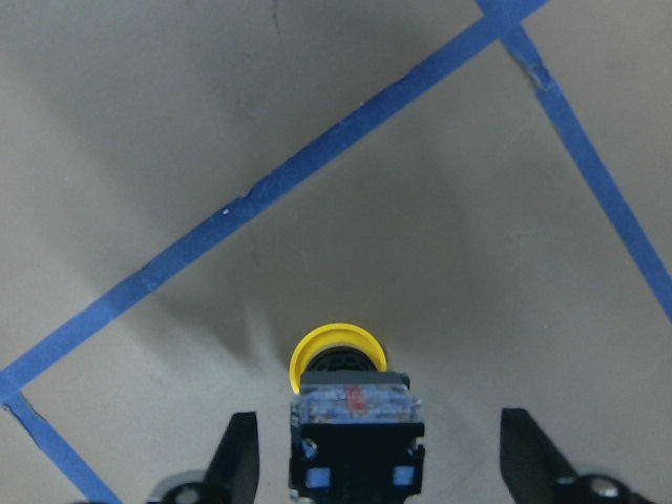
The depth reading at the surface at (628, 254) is 0.205m.
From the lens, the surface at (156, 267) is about 0.187m away.
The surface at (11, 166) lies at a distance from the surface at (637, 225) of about 0.248m.
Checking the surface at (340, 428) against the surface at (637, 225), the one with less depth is the surface at (340, 428).
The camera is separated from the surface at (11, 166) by 0.177m.
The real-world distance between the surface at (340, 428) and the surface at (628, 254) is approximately 0.153m.
